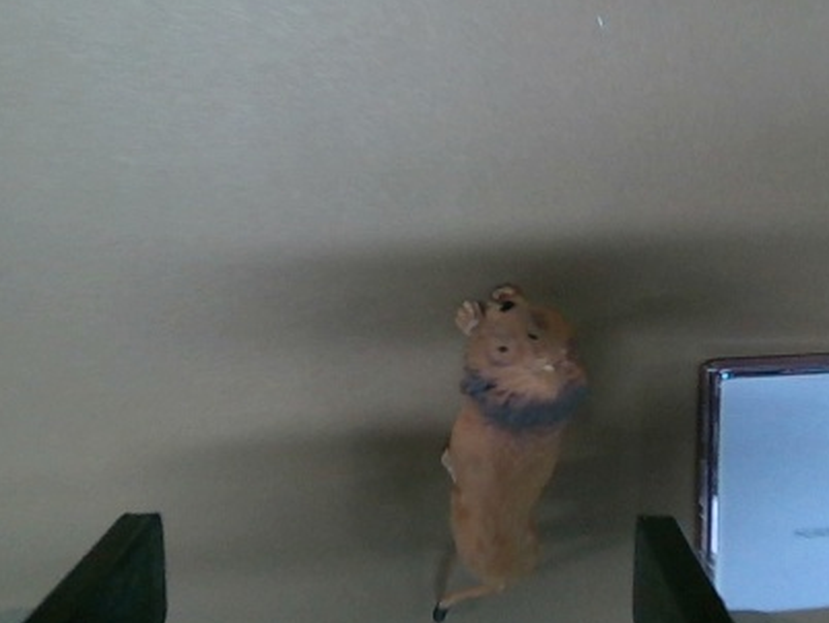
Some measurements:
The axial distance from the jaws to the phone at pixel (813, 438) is 10.7 cm.
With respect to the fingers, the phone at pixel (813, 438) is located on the right.
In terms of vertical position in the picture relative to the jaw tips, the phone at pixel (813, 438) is further up.
